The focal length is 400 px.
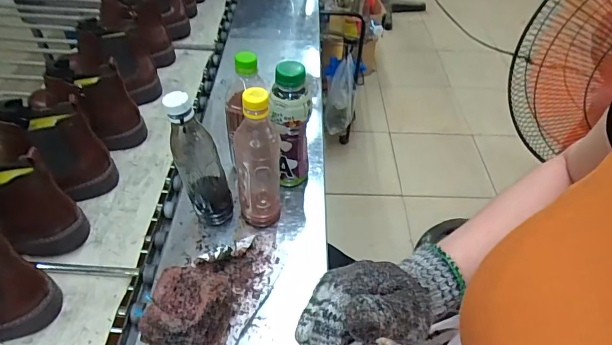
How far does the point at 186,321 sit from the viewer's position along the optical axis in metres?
0.40

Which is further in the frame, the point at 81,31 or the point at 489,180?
the point at 489,180

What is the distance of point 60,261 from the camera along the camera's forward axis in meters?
0.57

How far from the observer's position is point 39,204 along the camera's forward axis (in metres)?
0.53

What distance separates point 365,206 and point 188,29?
2.886 ft

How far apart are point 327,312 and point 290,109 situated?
317 mm

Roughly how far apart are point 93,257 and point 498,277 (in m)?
0.55

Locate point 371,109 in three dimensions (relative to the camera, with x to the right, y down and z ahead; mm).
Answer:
(281, -270, 1700)

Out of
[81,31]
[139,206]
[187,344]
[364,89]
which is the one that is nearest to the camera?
[187,344]

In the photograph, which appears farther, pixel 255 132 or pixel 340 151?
pixel 340 151

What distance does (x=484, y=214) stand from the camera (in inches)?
14.44

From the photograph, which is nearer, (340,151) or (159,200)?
(159,200)

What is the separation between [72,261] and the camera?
0.57 meters

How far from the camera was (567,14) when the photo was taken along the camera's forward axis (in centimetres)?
68.7

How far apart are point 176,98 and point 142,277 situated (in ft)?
0.88

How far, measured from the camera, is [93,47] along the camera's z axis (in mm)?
714

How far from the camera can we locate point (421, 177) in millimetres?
1821

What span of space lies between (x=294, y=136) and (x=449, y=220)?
1.07 meters

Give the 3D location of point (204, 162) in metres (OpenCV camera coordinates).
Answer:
(-0.130, -0.013, 0.508)

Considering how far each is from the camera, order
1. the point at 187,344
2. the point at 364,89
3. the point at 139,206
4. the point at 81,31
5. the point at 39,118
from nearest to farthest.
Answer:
the point at 187,344 < the point at 39,118 < the point at 139,206 < the point at 81,31 < the point at 364,89

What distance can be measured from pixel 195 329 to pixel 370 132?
150.3 cm

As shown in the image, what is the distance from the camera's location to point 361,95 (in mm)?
1597

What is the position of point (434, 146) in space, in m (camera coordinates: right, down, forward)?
(0.597, -0.123, 1.848)
